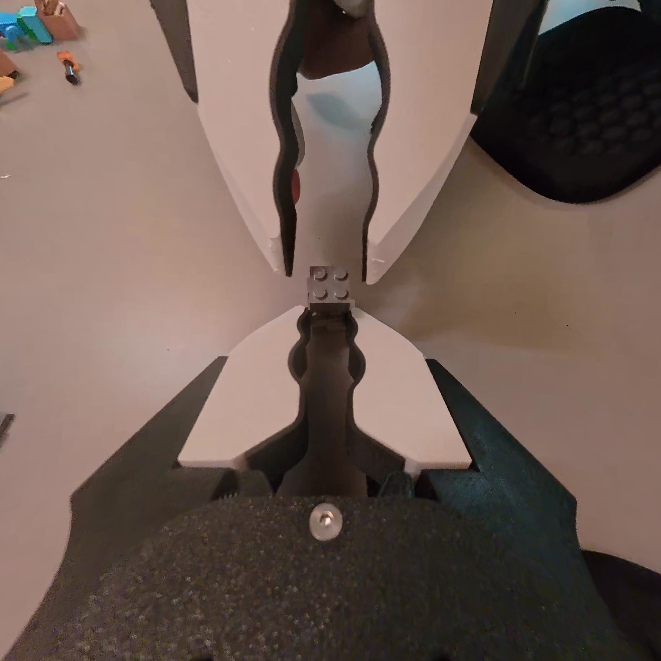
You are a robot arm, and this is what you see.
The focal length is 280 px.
Out of the spot at pixel (543, 275) and the spot at pixel (471, 71), the one further from the camera is the spot at pixel (543, 275).
Of the pair the spot at pixel (206, 51) and the spot at pixel (249, 281), the one farther out is the spot at pixel (249, 281).
Of the spot at pixel (482, 188) and the spot at pixel (217, 57), the one in front from the camera's view is the spot at pixel (217, 57).
In camera coordinates, the spot at pixel (470, 174) has a depth of 0.186 meters.
The spot at pixel (543, 275) and the spot at pixel (249, 281) sit about 0.174 meters from each other.
